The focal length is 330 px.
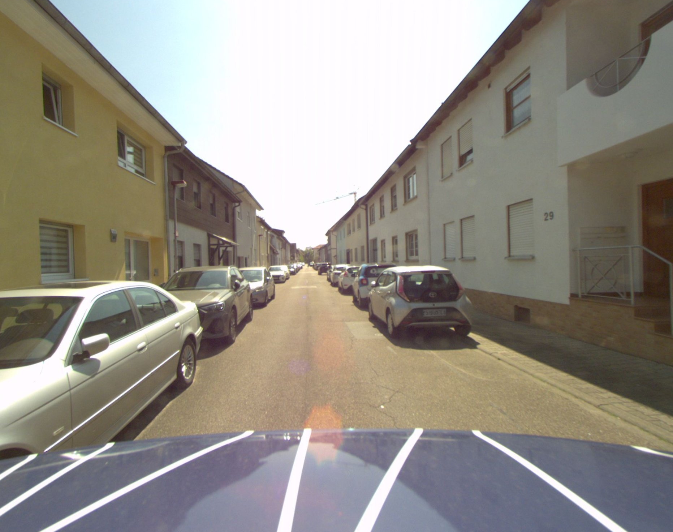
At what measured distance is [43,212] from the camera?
17.8 feet

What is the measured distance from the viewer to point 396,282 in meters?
7.07

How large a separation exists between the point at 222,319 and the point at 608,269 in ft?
23.5

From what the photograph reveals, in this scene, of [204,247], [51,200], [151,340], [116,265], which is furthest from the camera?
[204,247]

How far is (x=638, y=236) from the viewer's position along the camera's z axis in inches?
256

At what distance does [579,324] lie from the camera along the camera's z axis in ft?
20.5

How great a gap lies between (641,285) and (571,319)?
1.38 meters

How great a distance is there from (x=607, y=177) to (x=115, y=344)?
26.9 feet

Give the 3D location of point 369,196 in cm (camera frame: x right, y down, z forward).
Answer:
(213, -475, 2294)

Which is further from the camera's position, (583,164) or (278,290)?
(278,290)

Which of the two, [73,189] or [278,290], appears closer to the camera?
[73,189]

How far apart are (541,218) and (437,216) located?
5.52 metres

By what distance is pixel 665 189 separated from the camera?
19.8 feet

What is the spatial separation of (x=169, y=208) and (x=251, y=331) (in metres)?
5.84

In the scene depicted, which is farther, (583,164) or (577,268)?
(577,268)

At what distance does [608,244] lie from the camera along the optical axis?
6.47 meters

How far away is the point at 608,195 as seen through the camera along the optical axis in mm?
6469

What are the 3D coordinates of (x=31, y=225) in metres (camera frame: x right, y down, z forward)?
(-5.25, -0.69, 5.19)

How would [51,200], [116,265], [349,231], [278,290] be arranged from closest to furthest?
1. [51,200]
2. [116,265]
3. [278,290]
4. [349,231]

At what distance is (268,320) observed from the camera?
9.82 metres

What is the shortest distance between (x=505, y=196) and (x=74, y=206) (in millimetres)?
9618

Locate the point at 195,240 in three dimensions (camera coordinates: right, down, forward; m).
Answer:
(-6.16, -1.12, 13.73)

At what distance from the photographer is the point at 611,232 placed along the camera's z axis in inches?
256
